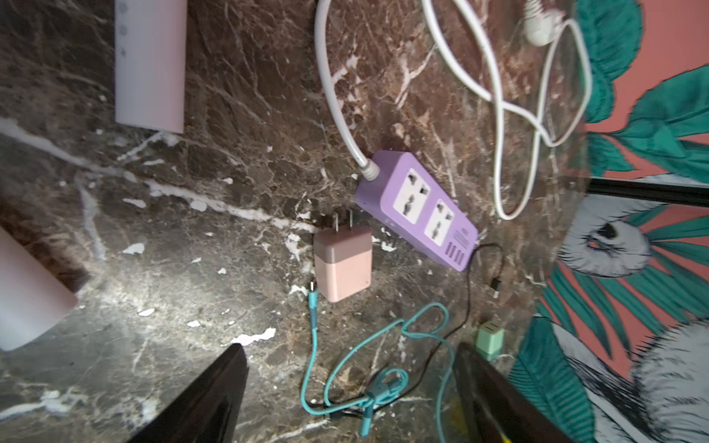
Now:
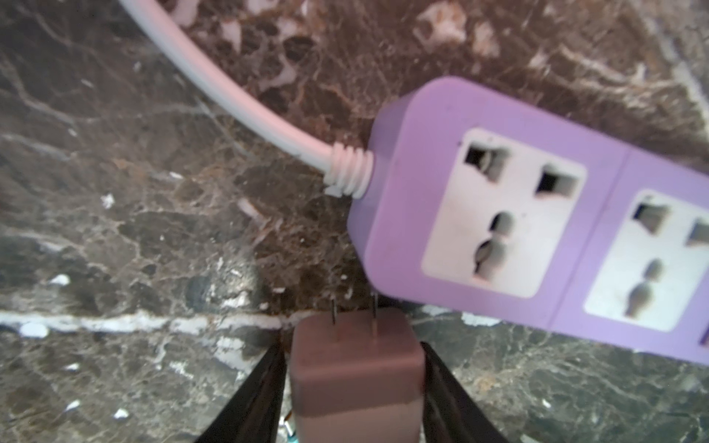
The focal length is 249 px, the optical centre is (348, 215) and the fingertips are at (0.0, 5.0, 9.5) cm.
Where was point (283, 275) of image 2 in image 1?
[326, 208]
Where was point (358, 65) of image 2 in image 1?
[373, 133]
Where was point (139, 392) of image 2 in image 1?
[238, 258]
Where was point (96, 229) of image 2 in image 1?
[258, 160]
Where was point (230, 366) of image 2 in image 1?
[289, 251]
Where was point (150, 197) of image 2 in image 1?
[288, 154]
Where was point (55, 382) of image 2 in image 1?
[193, 242]
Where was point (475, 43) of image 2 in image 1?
[405, 140]
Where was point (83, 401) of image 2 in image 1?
[204, 259]
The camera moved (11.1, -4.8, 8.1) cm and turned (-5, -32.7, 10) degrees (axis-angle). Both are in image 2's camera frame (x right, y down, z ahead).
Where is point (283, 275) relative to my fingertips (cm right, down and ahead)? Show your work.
Match in image 1: (326, 208)
Lens distortion: small
Without the rotation = (326, 208) rotated by (5, 32.7, -10) degrees = (475, 174)
Disparity in x = 475 - 283 = 192 px
Pixels from centre = 475 - 348 = 127 px
Depth = (focal length * move right - pixels from centre * move ahead) / disparity = (249 * 11.1 - 127 * 8.1) / 192 = (2763.9 - 1028.7) / 192 = 1735.2 / 192 = 9.0 cm
Right of the camera = (x - centre x) * depth / focal length = (283 - 348) * 9.0 / 249 = -2.3 cm
Down from the camera = (y - centre y) * depth / focal length = (275 - 215) * 9.0 / 249 = 2.2 cm
Offset = (right, down, depth) - fingertips = (-2.3, 2.2, 9.0) - (0.0, 5.0, 9.5) = (-2.3, -2.8, -0.5) cm
Is that point where the fingertips would close? no
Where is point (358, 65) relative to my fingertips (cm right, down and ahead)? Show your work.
Match in image 1: (373, 133)
Lens distortion: small
Without the rotation = (373, 133) rotated by (5, 32.7, -10) degrees = (525, 64)
Disparity in x = 525 - 358 = 167 px
Pixels from centre = 525 - 348 = 177 px
Depth = (focal length * move right - pixels from centre * move ahead) / disparity = (249 * 11.1 - 177 * 8.1) / 167 = (2763.9 - 1433.7) / 167 = 1330.2 / 167 = 8.0 cm
Right of the camera ≈ 0.3 cm
Down from the camera ≈ -4.5 cm
Offset = (right, down, depth) - fingertips = (0.3, -4.5, 8.0) - (0.0, 5.0, 9.5) = (0.3, -9.5, -1.5) cm
Is that point where the fingertips would close? no
